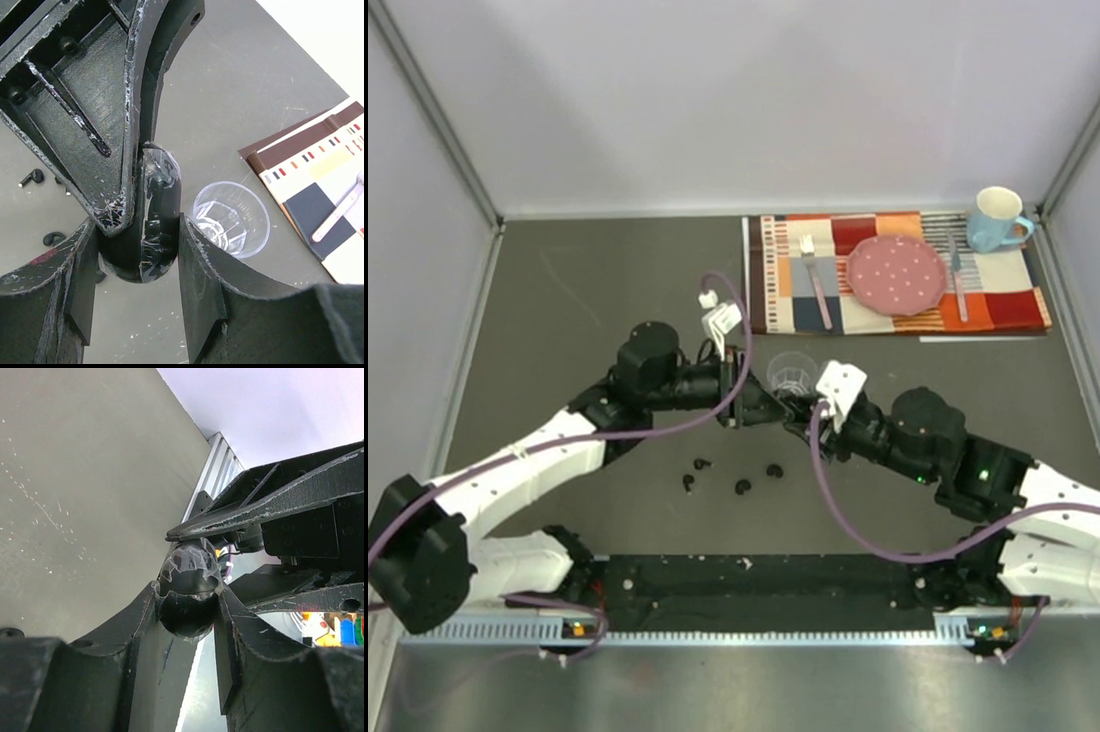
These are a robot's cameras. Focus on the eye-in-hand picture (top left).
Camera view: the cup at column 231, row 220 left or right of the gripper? right
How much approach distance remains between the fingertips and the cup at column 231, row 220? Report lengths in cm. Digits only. 12.0
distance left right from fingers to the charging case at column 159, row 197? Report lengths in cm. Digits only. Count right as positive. 0.9
